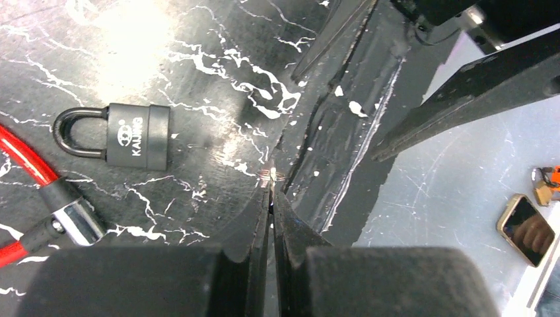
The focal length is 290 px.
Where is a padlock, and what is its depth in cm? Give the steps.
Location: (137, 122)
Edge pixels: (53, 131), (167, 138)
Span in the image = √((167 − 53)² + (138 − 131)²) = 114 px
Real span ≈ 8.8 cm
Distance from the camera = focal length × real span / span in the image = 290 × 8.8 / 114 = 22.4 cm
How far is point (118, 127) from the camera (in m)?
0.229
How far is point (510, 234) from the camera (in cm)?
46.5
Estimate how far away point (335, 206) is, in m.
0.343
